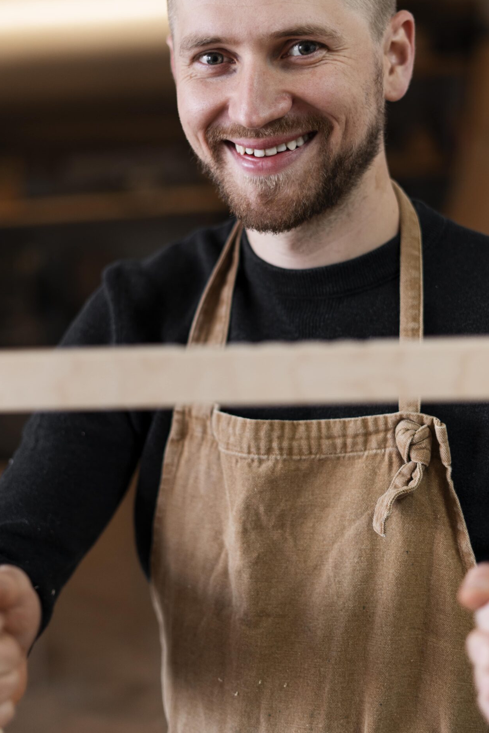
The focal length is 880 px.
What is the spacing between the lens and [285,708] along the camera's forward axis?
1137 mm

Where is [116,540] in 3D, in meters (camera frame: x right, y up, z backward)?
(-0.49, -0.67, -3.43)

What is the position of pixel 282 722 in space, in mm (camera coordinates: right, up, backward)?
(48, -447, -1137)

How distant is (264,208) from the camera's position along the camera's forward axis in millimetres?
1141

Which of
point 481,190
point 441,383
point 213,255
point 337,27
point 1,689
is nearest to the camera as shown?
point 441,383

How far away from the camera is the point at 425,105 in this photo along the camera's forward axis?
3.68 m

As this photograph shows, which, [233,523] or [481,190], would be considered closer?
[233,523]

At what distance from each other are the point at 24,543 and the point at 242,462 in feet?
0.99

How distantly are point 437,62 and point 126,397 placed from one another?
3202 millimetres

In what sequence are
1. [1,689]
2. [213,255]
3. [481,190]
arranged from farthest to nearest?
[481,190] → [213,255] → [1,689]

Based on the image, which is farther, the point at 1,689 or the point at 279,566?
the point at 279,566

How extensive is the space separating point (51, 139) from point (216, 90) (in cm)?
282

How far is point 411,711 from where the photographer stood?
111 centimetres

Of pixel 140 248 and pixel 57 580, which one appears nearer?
pixel 57 580

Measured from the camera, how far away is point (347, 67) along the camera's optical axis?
1.08 metres

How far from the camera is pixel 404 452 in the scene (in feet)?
3.57

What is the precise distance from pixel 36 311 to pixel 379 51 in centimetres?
280

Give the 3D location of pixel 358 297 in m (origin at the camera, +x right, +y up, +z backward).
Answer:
(0.16, 0.09, -1.20)

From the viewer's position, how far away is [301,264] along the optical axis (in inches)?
47.8

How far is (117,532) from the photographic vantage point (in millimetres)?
3492

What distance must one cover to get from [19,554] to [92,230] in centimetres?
287

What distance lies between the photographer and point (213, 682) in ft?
3.89

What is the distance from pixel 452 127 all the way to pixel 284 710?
3.01 meters
